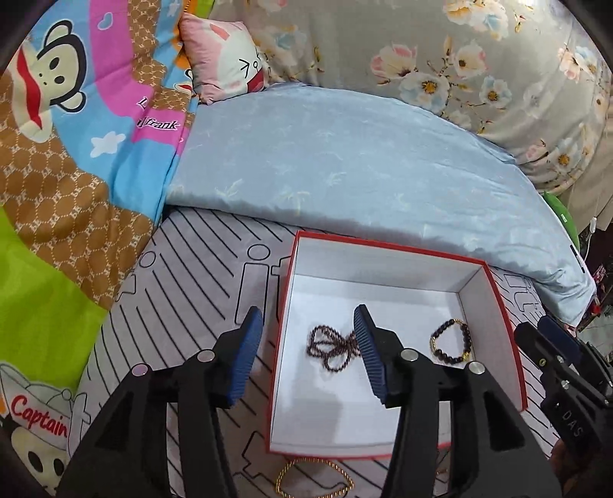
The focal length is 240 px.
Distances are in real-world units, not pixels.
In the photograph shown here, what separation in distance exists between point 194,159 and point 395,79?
871 millimetres

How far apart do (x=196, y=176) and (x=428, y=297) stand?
1.171 ft

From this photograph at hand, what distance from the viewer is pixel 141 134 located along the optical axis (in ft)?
1.02

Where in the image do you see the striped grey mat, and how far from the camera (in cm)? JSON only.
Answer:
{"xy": [192, 276], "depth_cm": 24.0}

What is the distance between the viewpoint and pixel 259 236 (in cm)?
29.0

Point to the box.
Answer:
(282, 333)

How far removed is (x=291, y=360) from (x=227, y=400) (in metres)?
0.14

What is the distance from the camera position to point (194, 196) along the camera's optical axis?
0.950ft

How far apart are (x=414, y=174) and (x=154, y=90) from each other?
57.5 cm

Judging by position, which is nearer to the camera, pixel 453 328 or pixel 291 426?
pixel 291 426

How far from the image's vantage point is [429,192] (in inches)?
14.66

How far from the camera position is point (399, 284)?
0.26 meters

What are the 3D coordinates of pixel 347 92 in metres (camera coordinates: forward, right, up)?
(0.796, 0.165, 0.635)

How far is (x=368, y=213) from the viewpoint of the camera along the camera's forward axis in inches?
11.79

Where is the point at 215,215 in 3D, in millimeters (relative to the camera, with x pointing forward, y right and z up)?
(308, -126, 47)

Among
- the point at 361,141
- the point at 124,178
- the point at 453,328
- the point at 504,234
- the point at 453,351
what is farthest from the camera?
the point at 361,141

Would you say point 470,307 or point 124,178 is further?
point 124,178

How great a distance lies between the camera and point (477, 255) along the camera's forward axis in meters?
0.29

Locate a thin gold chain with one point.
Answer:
(314,479)

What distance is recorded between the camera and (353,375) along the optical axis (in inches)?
7.47
